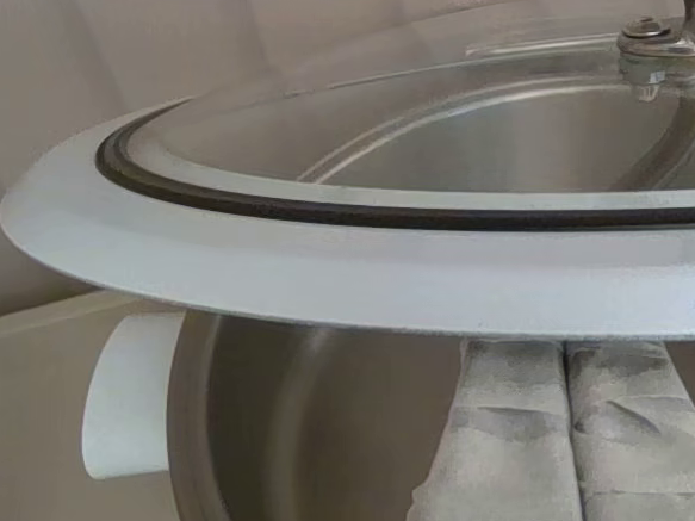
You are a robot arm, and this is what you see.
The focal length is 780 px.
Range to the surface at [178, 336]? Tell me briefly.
The estimated depth of the surface at [178, 336] from the camera is 30.9 cm.

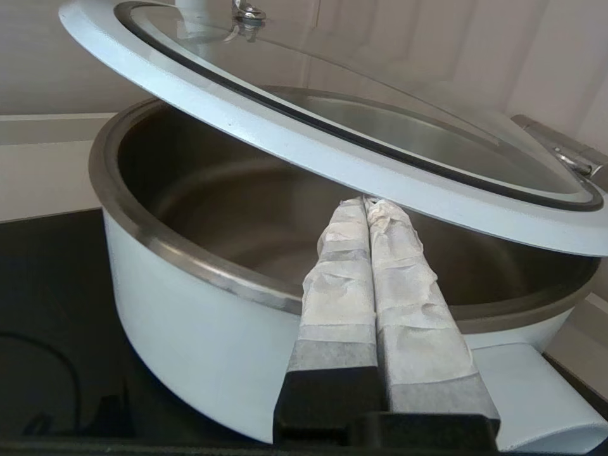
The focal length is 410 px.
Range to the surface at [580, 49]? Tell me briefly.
The estimated depth of the surface at [580, 49] from the camera is 33.8 cm.

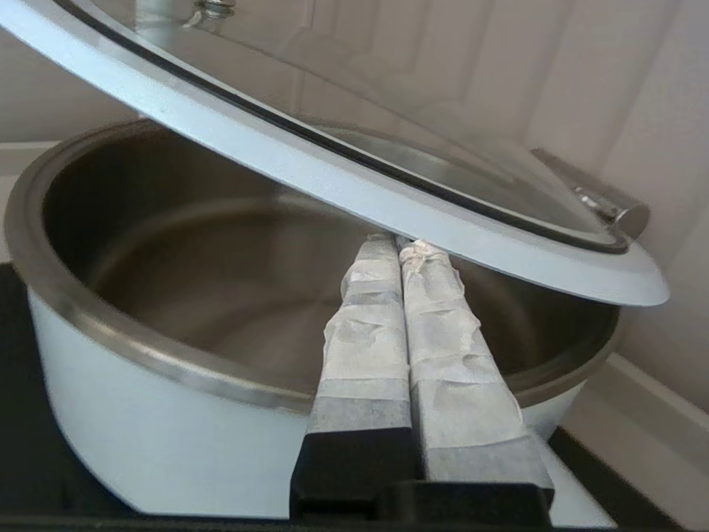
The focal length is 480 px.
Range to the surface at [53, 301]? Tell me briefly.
The estimated depth of the surface at [53, 301] from the camera is 16.3 cm.

